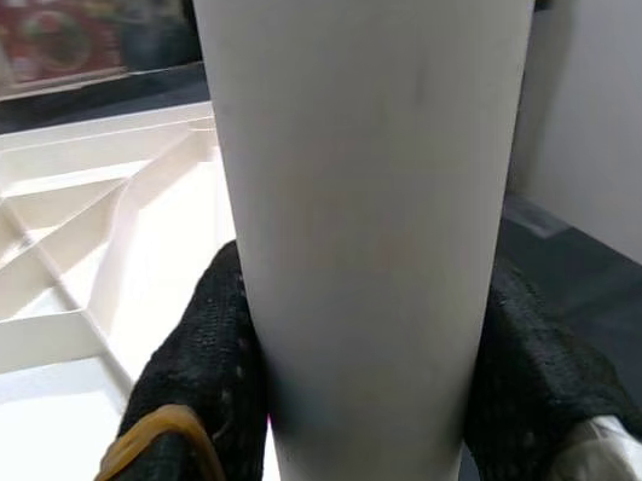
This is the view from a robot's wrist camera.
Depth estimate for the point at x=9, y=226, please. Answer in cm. 37.7 cm.
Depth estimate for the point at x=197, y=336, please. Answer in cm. 6.4 cm.
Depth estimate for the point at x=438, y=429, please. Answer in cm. 7.0 cm.
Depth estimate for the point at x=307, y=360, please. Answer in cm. 6.3 cm.
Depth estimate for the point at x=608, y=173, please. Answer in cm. 78.9 cm.
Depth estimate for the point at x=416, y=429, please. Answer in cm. 6.8 cm.
